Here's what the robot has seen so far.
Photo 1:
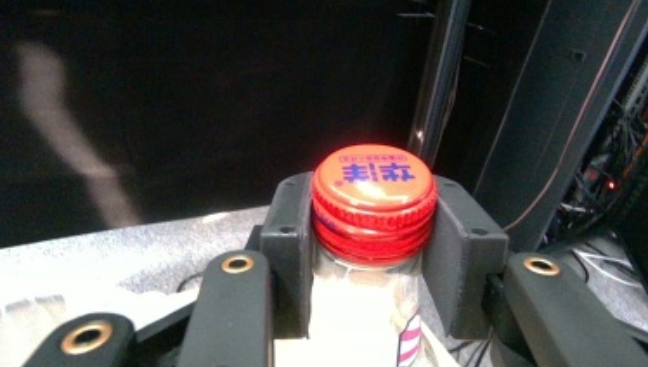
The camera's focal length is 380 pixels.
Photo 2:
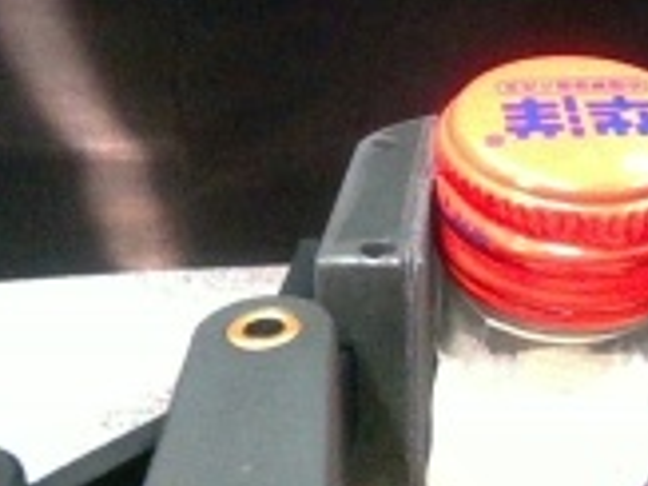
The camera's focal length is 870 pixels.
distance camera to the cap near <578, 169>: 3.2 inches
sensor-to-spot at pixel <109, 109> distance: 48.8 inches
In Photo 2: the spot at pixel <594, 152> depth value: 3.3 inches
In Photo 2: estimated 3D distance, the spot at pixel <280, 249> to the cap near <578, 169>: 53.8 inches
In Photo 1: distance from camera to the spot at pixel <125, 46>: 39.5 inches
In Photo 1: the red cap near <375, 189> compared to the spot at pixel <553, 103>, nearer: the red cap near <375, 189>
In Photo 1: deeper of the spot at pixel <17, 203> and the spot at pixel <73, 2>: the spot at pixel <17, 203>
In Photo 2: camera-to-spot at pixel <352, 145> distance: 52.4 inches
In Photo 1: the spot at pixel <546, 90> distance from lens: 49.1 inches
